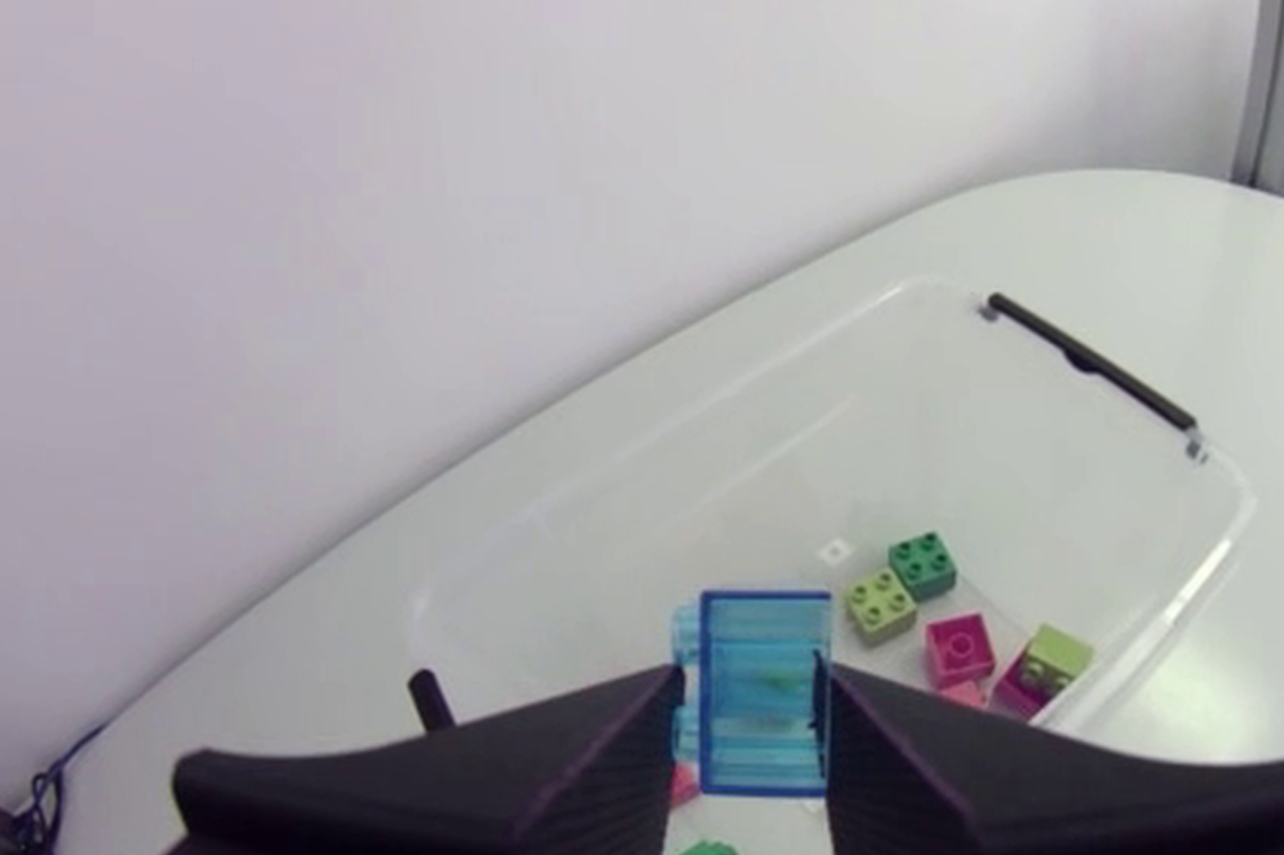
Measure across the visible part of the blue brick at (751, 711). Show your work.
Physical span: about 3.3 cm
Opposite edges: (751, 591), (751, 792)
Span in pixels = 792 - 591 = 201 px
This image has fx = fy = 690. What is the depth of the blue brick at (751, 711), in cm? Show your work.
Depth = focal length * physical span / span in pixels = 690 * 3.3 / 201 = 11.3 cm
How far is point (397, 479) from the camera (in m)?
0.528
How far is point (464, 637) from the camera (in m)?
0.251
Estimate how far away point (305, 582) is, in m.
0.494
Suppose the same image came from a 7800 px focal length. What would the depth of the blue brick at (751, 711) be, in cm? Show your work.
Depth = focal length * physical span / span in pixels = 7800 * 3.3 / 201 = 128.1 cm
